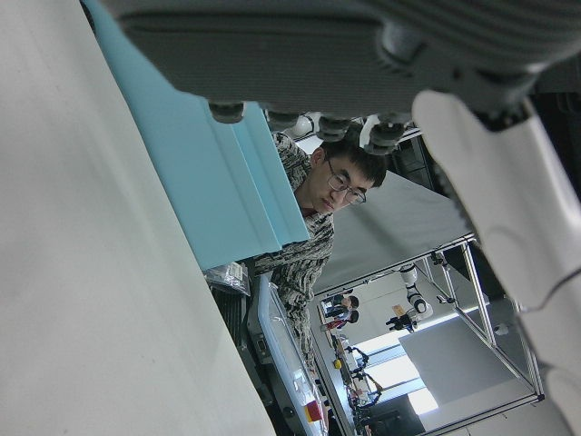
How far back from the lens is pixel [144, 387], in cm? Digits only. 24.9
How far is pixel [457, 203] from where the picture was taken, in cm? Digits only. 8.4
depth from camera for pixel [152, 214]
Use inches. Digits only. 14.4
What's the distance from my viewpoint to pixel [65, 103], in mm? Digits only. 284
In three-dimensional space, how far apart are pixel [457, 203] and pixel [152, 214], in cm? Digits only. 32.0
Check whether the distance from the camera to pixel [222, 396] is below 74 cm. Yes.
